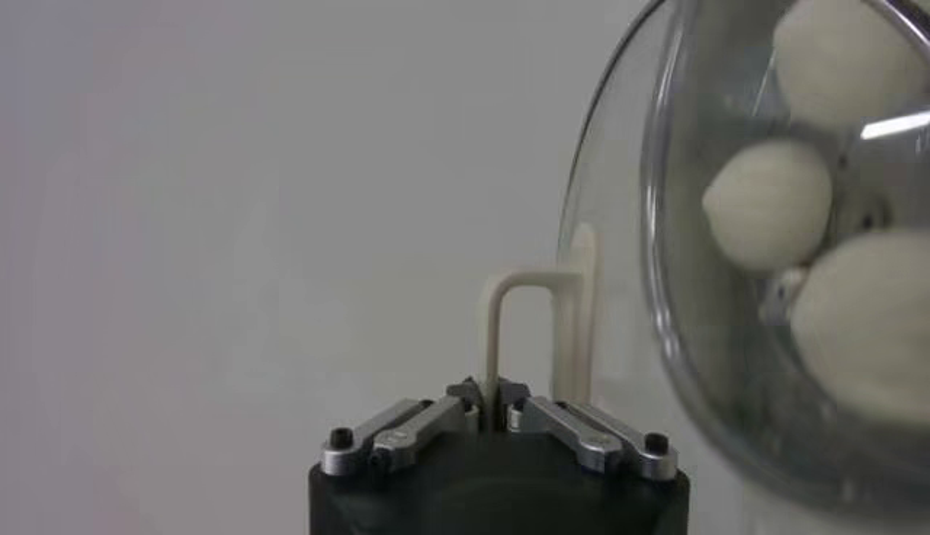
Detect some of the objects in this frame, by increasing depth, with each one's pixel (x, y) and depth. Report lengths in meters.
1. white bun: [860, 317]; 0.181 m
2. white bun: [767, 208]; 0.255 m

